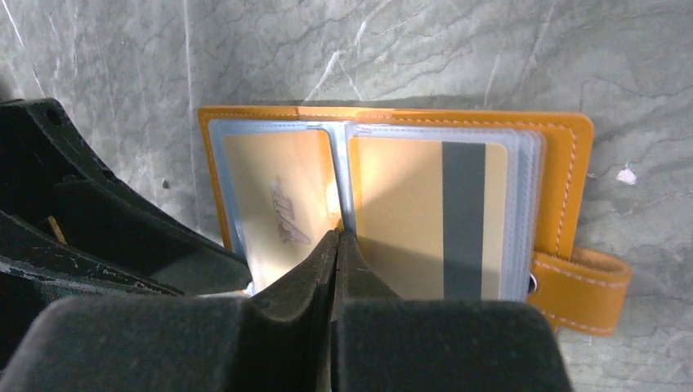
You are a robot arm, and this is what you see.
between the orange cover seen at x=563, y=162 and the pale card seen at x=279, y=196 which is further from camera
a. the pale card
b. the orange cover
a. the pale card

